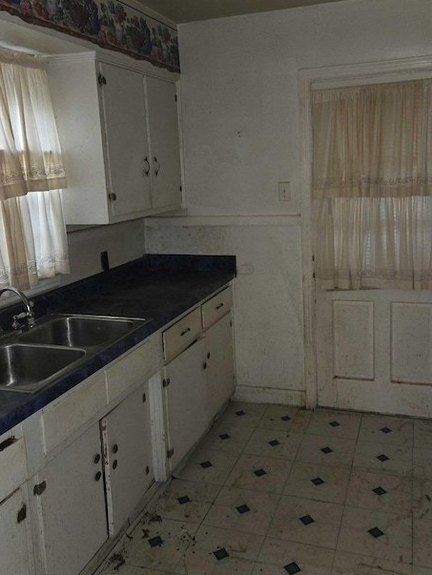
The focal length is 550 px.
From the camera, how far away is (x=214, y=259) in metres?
3.74

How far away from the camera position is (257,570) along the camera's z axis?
230 cm

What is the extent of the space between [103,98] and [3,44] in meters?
0.49

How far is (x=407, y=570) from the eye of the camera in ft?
7.39

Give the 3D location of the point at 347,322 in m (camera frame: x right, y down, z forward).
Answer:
(0.85, 0.23, 3.52)

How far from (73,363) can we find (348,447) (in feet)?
5.93

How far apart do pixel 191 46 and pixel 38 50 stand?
4.17 ft

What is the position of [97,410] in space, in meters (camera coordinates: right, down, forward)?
(-0.47, 0.49, 2.24)

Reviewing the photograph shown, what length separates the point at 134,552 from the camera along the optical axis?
243cm

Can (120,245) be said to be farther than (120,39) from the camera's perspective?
Yes

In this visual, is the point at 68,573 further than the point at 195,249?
No

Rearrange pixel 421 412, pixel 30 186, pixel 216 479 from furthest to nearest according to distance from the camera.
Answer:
1. pixel 421 412
2. pixel 216 479
3. pixel 30 186

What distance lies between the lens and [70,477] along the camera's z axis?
82.5 inches

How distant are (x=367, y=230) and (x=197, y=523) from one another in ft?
6.22

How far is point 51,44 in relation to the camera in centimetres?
241

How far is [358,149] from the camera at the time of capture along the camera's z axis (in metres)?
3.23

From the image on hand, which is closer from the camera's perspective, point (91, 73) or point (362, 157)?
point (91, 73)

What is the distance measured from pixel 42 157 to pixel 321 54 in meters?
1.78

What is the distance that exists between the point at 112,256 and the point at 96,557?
5.72 ft

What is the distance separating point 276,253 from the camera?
3.57 metres

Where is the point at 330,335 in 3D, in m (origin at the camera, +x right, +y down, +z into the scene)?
(0.75, 0.31, 3.58)

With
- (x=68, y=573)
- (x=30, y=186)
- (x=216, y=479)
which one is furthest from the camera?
(x=216, y=479)

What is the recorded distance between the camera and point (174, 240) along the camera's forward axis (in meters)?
3.83
